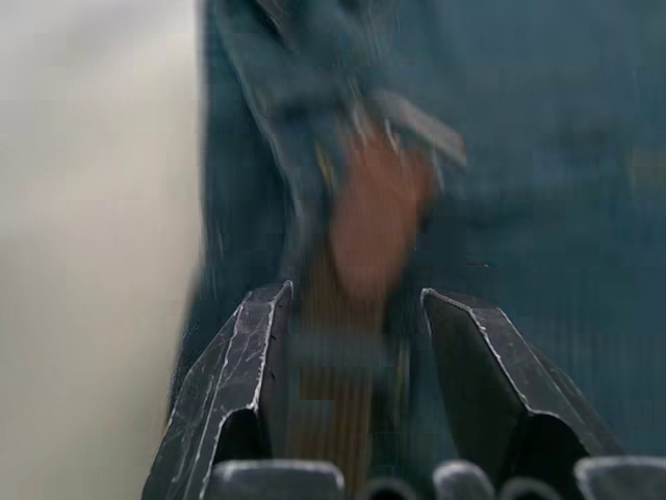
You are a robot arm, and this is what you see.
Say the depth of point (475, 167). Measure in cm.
Its depth is about 17cm.
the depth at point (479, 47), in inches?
Depth: 8in.
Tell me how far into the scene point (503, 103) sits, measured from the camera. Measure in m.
0.19m, roughly.
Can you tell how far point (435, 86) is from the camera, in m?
It's roughly 0.19m from the lens.
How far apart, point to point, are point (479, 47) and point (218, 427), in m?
About 0.22m.
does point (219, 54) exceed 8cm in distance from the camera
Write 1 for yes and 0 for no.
1
